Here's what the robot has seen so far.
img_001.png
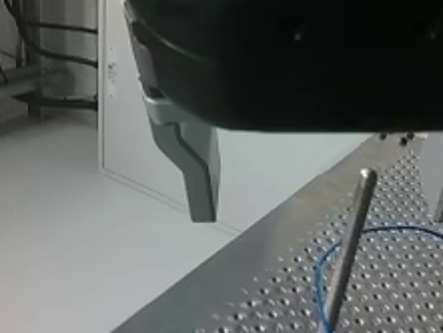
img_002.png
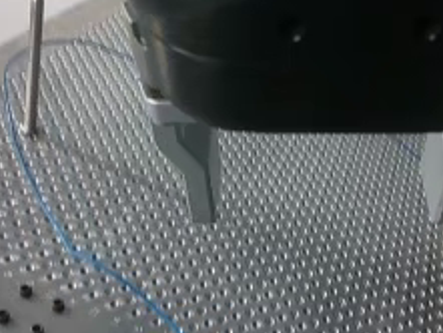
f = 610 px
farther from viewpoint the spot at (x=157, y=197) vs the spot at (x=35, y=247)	the spot at (x=157, y=197)
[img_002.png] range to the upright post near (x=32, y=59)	2.1 ft
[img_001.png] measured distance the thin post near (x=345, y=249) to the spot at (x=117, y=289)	3.9 ft
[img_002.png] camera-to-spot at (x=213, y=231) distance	2.1 ft
